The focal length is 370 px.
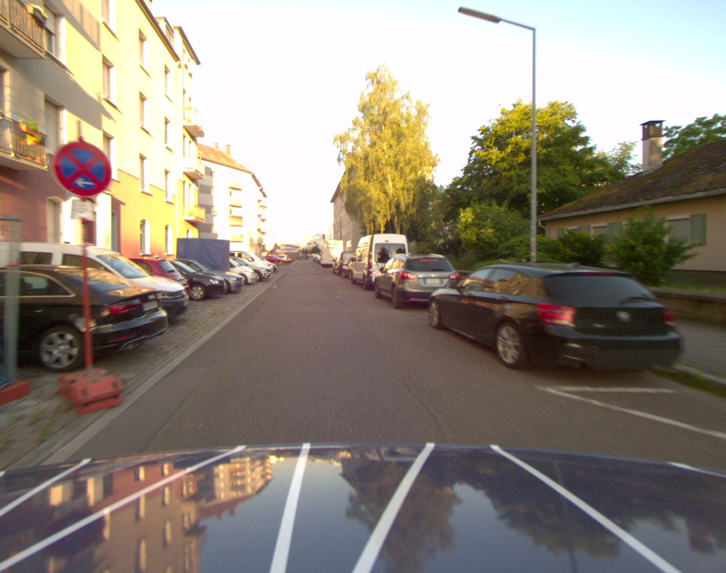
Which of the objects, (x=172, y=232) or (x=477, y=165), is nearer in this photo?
(x=172, y=232)

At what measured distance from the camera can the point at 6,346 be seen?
341 cm

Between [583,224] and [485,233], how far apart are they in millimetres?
5088

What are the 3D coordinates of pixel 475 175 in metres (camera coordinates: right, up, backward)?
(9.21, 9.57, -32.60)

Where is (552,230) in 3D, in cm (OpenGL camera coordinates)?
(1103, 347, -2392)

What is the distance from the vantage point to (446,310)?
707 centimetres

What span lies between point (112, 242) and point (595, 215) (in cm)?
2401

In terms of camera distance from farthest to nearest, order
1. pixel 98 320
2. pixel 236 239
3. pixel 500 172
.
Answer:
1. pixel 236 239
2. pixel 500 172
3. pixel 98 320

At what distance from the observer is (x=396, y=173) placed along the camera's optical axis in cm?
2952

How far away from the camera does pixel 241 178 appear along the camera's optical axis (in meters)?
56.2

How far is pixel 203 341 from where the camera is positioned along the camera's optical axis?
7.12m

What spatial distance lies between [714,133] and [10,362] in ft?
125

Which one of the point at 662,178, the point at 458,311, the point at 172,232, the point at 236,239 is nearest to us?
the point at 458,311

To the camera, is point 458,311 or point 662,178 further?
point 662,178

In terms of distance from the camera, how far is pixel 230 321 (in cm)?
932

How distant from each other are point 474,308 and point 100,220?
607 inches

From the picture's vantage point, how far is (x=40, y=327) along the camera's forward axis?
13.5 ft

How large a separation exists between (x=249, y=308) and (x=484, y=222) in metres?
14.9

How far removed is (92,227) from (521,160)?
1149 inches

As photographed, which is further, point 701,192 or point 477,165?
point 477,165

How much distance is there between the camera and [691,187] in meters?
16.2

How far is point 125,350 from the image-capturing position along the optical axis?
14.9ft

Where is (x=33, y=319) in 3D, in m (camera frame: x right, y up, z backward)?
(-4.23, -0.44, -4.12)
